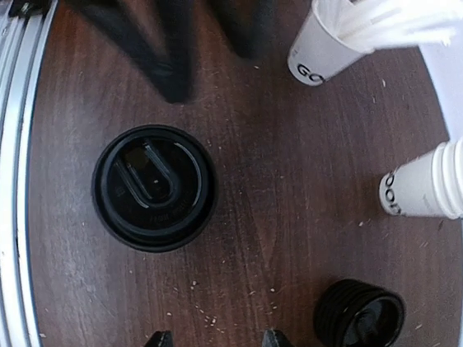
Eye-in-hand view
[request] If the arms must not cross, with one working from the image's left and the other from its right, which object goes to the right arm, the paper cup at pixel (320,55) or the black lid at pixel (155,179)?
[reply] The paper cup
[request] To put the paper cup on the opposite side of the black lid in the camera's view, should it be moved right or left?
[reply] Left
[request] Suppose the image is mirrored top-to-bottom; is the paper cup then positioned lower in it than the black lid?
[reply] Yes
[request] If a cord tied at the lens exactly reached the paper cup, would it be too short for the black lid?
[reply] No
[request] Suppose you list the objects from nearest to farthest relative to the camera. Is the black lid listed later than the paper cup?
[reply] No
